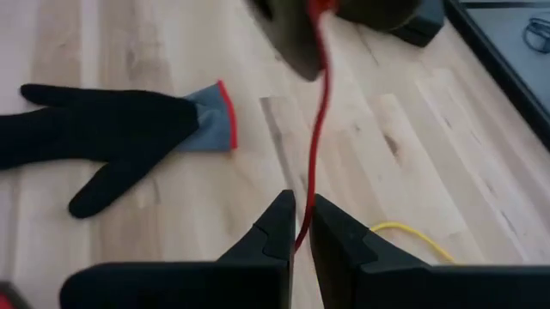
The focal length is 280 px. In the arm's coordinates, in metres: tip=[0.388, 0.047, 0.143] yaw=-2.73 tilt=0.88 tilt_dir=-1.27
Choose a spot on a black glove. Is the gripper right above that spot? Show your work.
Black glove: at (119, 128)
Going straight down, the gripper lands at: (266, 261)
Error right in the picture ≈ -0.141 m
Error up in the picture ≈ 0.110 m
Picture right, in the arm's axes = (cos(yaw), sin(yaw)) = (cos(-2.73), sin(-2.73)) = (-0.916, -0.400)
Picture up, in the arm's axes = (-sin(yaw), cos(yaw)) = (0.400, -0.916)
Move = error right · picture right + error up · picture up = -0.141 · (-0.916, -0.400) + 0.110 · (0.400, -0.916) = (0.173, -0.044) m
Target = tip + move = (0.388, 0.047) + (0.173, -0.044) = (0.561, 0.003) m
Distance to move = √(0.173² + (-0.044)²) = 0.179 m
Lined up (within 0.02 m)? 0.179 ≥ 0.02, so no
